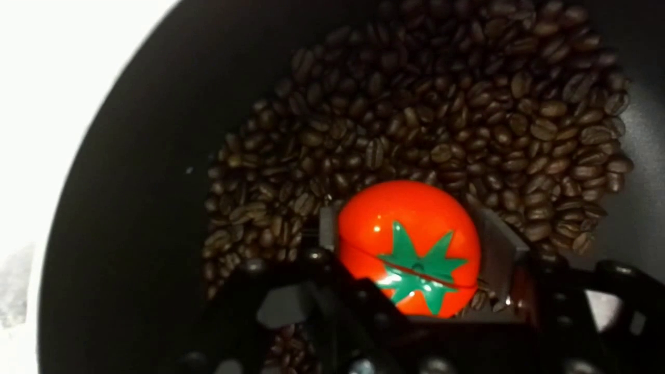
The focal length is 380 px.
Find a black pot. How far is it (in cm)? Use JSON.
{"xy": [121, 303], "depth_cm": 13.5}
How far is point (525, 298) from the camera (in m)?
0.11
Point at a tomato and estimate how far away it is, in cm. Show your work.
Location: (409, 243)
Opposite edges: (352, 198), (474, 290)
Size in pixels = sqrt((474 - 352)**2 + (290 - 198)**2) = 153 px
Physical size ~ 5.9 cm
Depth = focal length * physical size / size in pixels = 380 * 5.9 / 153 = 14.7 cm
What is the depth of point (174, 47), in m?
0.09
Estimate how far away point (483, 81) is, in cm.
16.3
